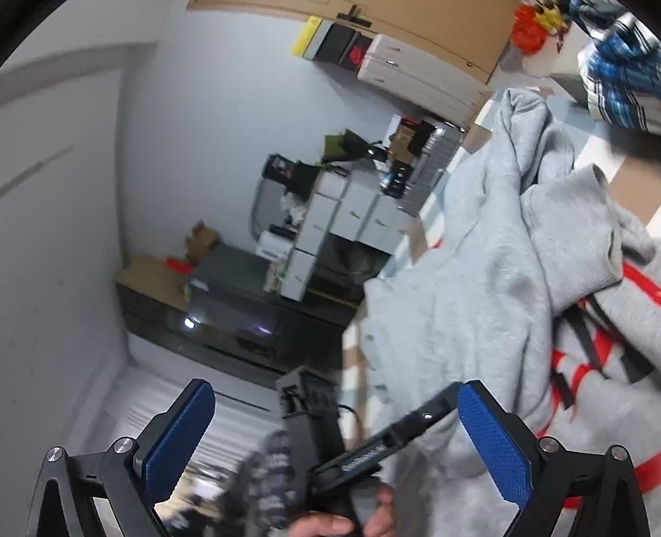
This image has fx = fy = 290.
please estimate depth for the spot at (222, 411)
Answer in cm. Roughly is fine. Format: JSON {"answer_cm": 298}
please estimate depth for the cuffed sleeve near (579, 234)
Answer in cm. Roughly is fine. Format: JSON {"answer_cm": 14}
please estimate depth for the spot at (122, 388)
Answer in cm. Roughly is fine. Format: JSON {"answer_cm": 245}
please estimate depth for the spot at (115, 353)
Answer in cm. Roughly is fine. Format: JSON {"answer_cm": 244}
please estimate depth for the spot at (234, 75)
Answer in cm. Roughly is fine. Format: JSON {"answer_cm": 152}
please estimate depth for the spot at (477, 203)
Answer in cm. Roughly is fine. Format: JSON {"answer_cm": 25}
